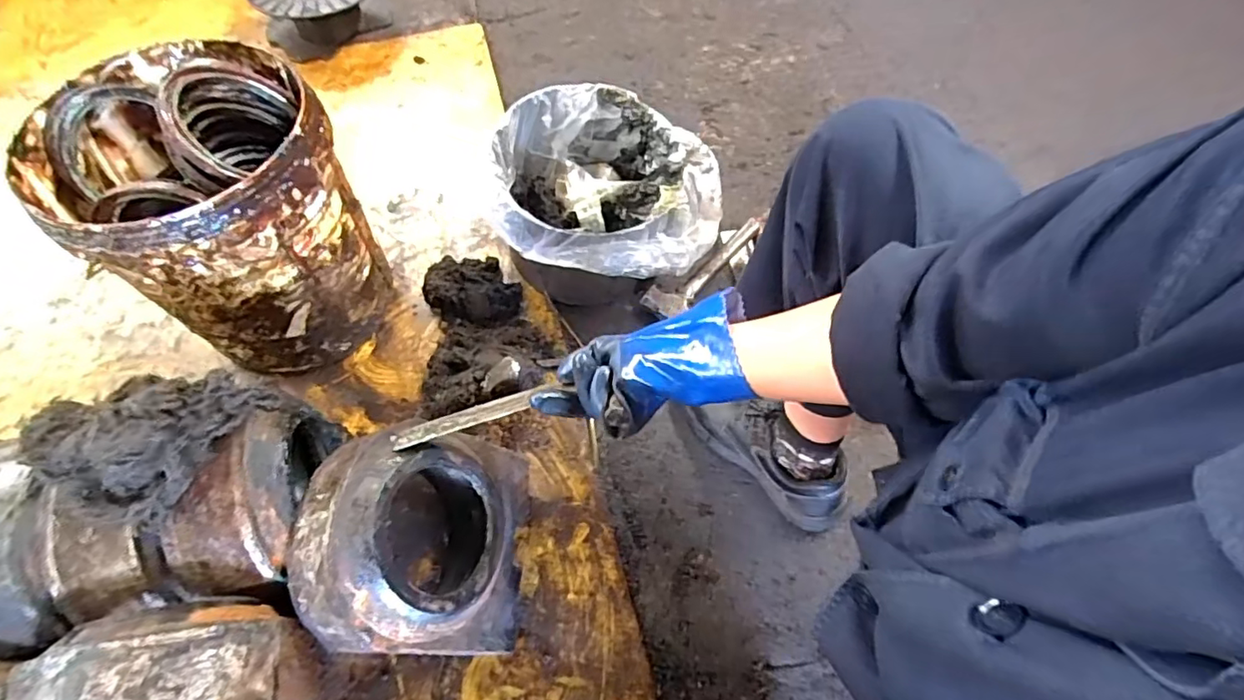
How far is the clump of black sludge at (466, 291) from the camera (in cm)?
92.2
